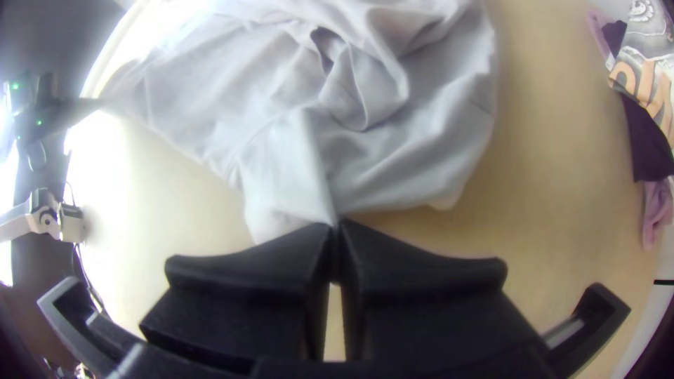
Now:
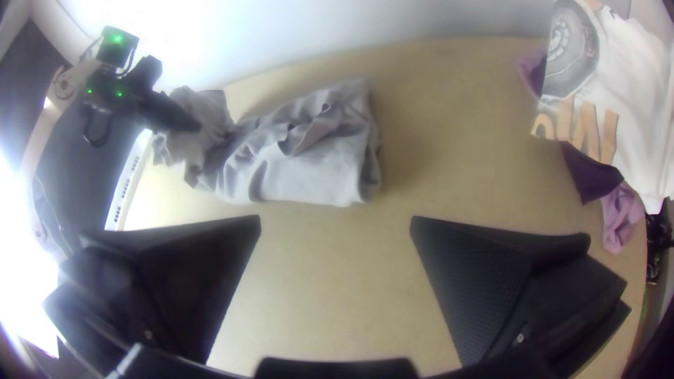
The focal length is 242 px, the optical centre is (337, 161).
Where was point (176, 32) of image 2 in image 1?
out of view
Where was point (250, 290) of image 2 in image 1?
[206, 188]
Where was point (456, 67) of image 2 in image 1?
out of view
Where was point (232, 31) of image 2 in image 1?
out of view
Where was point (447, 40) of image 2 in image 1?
out of view
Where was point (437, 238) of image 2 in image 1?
on the gripper
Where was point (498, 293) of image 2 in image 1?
on the gripper
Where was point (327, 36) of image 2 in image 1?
out of view
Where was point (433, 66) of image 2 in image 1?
out of view
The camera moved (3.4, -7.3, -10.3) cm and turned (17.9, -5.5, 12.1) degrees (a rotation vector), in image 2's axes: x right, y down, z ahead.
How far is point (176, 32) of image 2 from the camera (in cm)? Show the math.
Match in image 1: out of view, so can't triangulate
Depth by eye ≈ 55.4 cm
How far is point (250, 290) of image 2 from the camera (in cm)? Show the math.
Match in image 1: (206, 188)
Lens distortion: too large to triangulate
Depth by eye ≈ 28.8 cm
